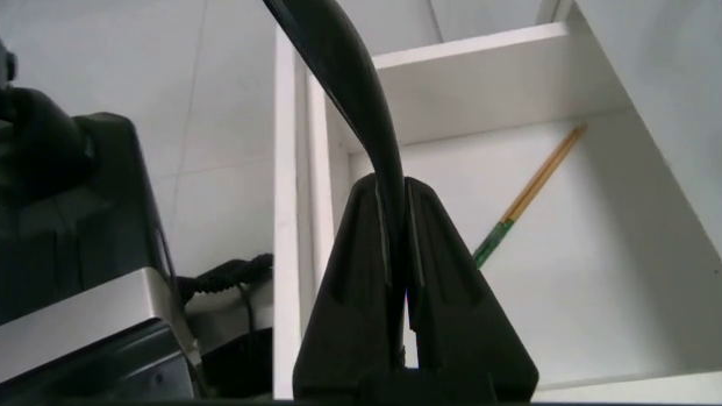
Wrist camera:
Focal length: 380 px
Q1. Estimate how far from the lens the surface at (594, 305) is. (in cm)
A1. Approximately 37.0 cm.

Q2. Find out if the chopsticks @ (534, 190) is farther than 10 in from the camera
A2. Yes.

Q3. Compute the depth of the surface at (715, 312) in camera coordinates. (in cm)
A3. Approximately 35.0 cm.

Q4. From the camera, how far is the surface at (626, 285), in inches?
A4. Approximately 14.7 in.

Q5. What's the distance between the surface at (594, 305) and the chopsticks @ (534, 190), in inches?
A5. Approximately 5.2 in.

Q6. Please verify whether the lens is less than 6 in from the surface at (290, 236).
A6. No.

